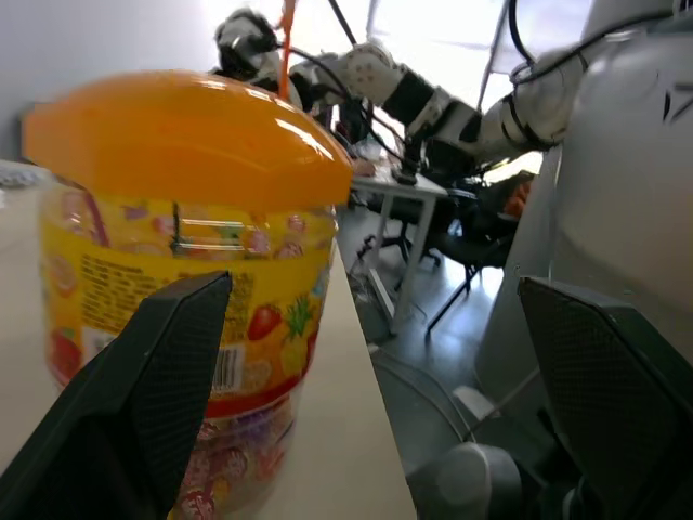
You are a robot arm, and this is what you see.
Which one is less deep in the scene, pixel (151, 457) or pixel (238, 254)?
Pixel (151, 457).
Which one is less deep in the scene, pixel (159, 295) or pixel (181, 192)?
Pixel (159, 295).
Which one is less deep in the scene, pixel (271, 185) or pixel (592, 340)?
Pixel (592, 340).
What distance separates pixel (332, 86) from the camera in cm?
Depth: 46.2cm.
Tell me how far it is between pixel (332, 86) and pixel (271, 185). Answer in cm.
Straight line: 34.8cm.
